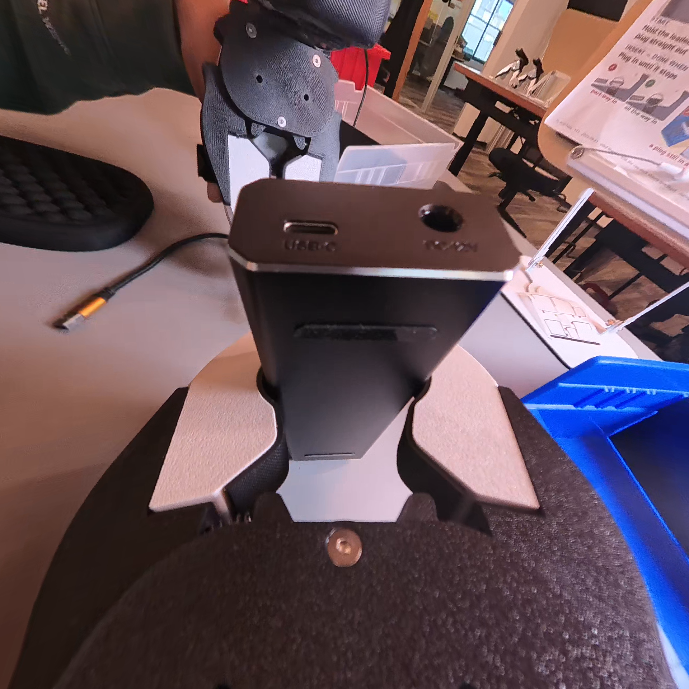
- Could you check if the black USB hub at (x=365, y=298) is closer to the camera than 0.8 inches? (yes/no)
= no
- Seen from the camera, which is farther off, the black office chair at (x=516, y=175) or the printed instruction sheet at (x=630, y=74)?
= black office chair
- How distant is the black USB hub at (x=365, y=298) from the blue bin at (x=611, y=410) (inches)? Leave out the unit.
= 11.2
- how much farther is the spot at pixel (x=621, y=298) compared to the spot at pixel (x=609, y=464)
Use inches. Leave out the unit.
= 85.9
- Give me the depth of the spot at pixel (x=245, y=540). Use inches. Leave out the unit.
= 2.0
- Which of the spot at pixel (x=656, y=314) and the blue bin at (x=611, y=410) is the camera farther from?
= spot at pixel (x=656, y=314)
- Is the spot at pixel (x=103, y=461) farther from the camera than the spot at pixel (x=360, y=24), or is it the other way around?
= spot at pixel (x=103, y=461)
